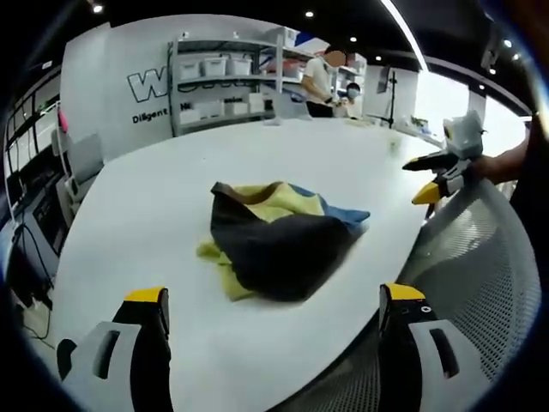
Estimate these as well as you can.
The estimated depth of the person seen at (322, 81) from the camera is 1.53 m.
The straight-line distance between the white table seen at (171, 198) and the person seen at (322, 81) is 1.86 m.
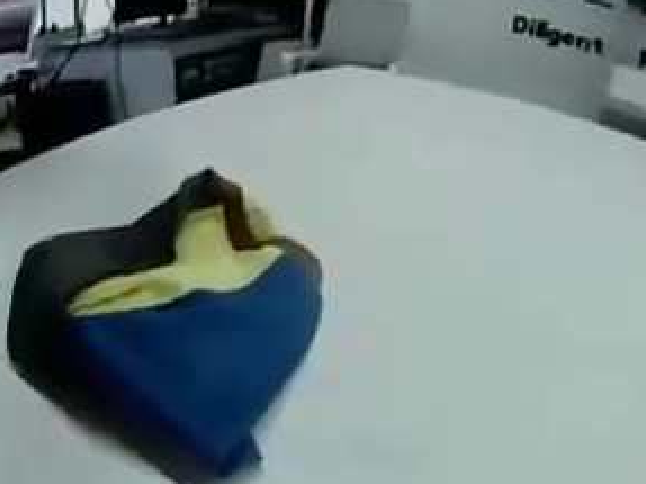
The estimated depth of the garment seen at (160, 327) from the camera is 0.24 m.
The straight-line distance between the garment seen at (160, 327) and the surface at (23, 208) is 0.35 m.
